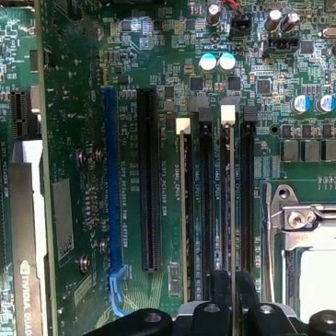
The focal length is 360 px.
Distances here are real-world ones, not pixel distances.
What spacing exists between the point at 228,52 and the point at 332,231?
10.2cm

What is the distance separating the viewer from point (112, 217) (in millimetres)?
187

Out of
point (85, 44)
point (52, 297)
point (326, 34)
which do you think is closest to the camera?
point (52, 297)

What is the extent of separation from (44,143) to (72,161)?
20 millimetres

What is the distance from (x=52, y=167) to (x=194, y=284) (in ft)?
0.329

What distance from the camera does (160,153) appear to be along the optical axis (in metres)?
0.184

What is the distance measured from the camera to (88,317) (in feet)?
0.484

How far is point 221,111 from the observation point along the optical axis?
16.4 cm

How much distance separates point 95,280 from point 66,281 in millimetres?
30

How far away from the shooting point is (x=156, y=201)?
18.5 centimetres

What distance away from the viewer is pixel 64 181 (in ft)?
0.422

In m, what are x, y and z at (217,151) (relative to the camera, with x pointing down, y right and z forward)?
(-0.008, 0.025, 0.178)

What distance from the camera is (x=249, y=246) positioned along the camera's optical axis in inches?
7.11

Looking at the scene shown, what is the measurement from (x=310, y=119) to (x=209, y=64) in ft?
0.188

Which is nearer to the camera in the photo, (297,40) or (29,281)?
(29,281)

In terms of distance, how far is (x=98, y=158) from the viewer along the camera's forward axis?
162 millimetres

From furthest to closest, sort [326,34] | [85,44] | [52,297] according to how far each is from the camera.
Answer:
[326,34]
[85,44]
[52,297]

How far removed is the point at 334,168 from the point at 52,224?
13.5 centimetres

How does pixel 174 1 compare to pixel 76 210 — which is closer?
pixel 76 210

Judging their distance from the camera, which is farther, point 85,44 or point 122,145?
point 122,145

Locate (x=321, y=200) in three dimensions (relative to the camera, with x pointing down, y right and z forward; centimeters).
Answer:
(1.6, 7.8, 17.8)

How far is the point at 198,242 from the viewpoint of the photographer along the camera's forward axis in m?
0.182

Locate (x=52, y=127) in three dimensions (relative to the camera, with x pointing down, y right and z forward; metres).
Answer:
(-0.013, -0.037, 0.120)
